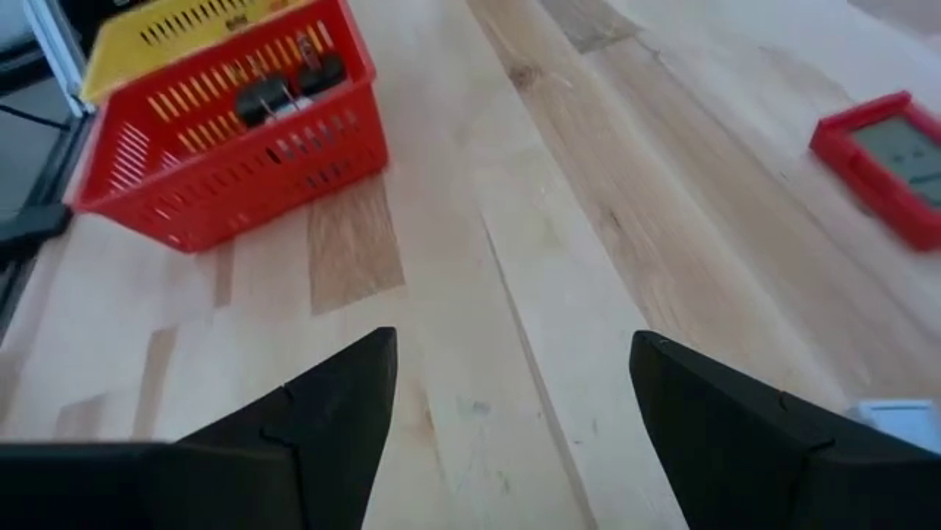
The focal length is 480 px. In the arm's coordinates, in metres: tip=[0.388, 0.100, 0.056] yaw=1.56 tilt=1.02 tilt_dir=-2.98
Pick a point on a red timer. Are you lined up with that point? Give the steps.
Red timer: pixel (877, 142)
Spot straight below the gripper: (558, 440)
Error right in the image ≈ 0.136 m
Error up in the image ≈ 0.098 m
Image right, in the arm's axes = (cos(yaw), sin(yaw)) = (cos(1.56), sin(1.56)) = (0.011, 1.000)
Image up, in the arm's axes = (-sin(yaw), cos(yaw)) = (-1.000, 0.011)
Move = error right × image right + error up × image up = 0.136 × (0.011, 1.000) + 0.098 × (-1.000, 0.011) = (-0.097, 0.137) m
Goal = tip + move = (0.388, 0.100) + (-0.097, 0.137) = (0.291, 0.237) m
Length of the move = √((-0.097)² + 0.137²) = 0.168 m
Lined up (within 0.02 m)? 0.168 ≥ 0.02, so no
